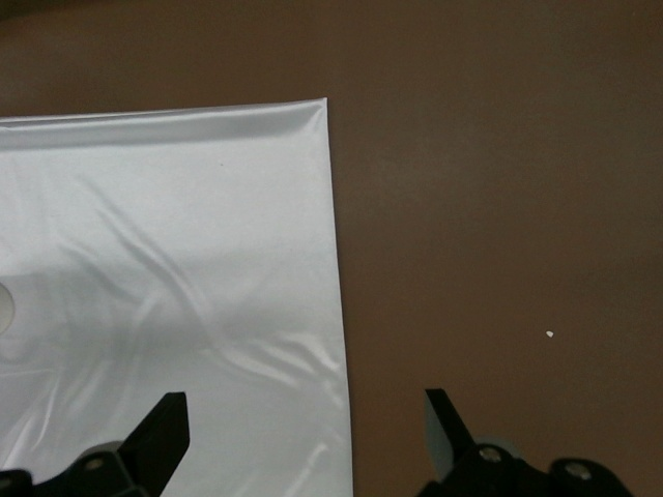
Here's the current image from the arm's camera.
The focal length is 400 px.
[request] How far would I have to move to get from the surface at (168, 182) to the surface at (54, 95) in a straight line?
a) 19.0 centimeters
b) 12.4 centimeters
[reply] a
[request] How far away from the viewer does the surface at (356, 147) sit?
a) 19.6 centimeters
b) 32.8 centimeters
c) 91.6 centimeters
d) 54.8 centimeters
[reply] d
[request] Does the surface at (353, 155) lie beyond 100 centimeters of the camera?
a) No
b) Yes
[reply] a
